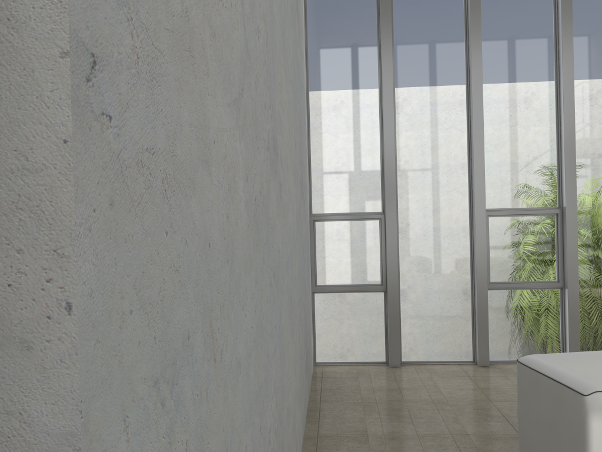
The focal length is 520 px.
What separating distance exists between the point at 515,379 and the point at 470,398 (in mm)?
743

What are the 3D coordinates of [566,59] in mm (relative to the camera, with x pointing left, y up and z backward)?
(-2707, 1694, -5318)

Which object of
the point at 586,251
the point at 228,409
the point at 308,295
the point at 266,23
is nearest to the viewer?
the point at 228,409

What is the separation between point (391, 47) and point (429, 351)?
322 cm

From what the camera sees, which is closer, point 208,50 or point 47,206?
point 47,206

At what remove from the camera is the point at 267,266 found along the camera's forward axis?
2002 millimetres

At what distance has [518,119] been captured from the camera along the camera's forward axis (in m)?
5.46

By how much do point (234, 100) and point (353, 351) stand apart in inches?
180

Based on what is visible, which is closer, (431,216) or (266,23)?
(266,23)

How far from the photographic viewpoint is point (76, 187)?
53cm

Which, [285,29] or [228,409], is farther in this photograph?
[285,29]

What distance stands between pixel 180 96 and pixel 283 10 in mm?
2368

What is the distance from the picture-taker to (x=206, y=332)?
1.04 metres

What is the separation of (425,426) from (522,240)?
251 centimetres

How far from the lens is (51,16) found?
52cm

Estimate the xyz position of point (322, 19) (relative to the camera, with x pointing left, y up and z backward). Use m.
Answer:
(-0.23, 2.21, -5.58)

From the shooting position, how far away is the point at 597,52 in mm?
5409

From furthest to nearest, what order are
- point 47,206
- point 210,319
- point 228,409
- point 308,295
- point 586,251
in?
point 586,251, point 308,295, point 228,409, point 210,319, point 47,206

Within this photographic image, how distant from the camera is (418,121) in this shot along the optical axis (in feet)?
18.1

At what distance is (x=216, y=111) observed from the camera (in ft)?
3.90

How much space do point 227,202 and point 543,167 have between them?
5.00m

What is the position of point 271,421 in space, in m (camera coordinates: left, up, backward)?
(0.11, -0.75, -2.00)

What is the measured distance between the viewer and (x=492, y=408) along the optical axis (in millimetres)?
4200
